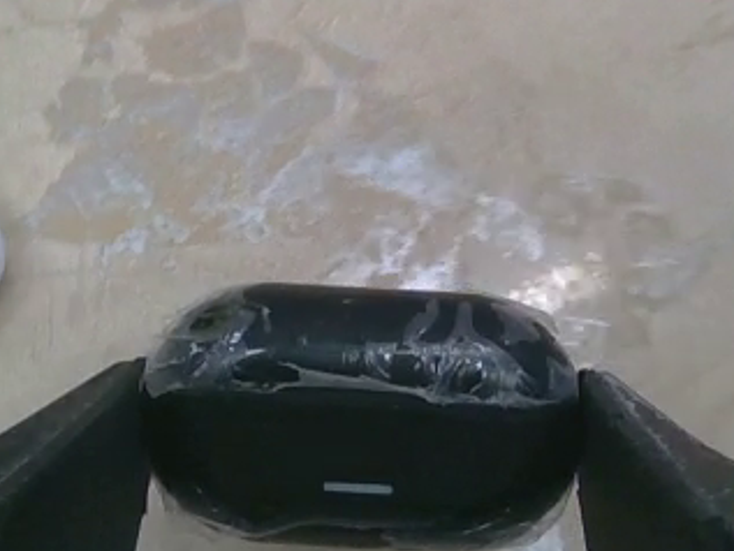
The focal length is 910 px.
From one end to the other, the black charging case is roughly 6.2 centimeters.
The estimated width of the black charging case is 3.7 centimeters.
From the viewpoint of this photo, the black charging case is 12.4 centimeters away.
